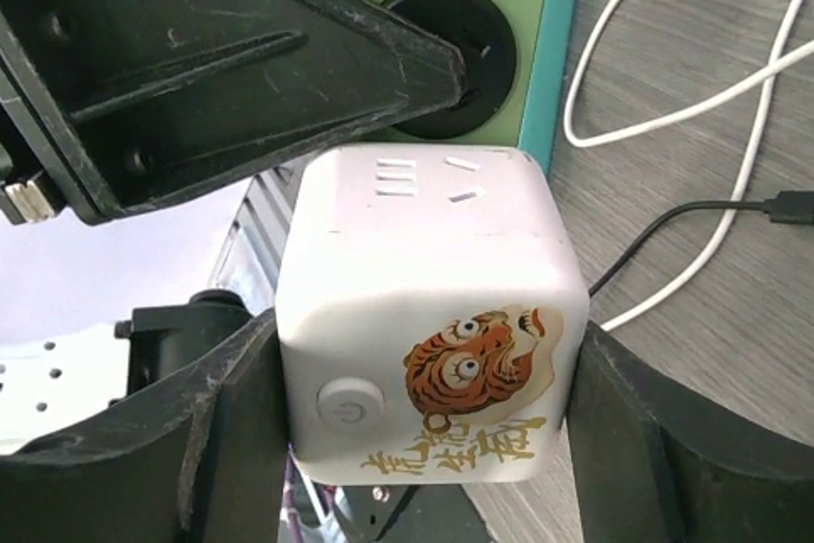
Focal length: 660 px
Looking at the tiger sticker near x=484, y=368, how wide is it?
28 millimetres
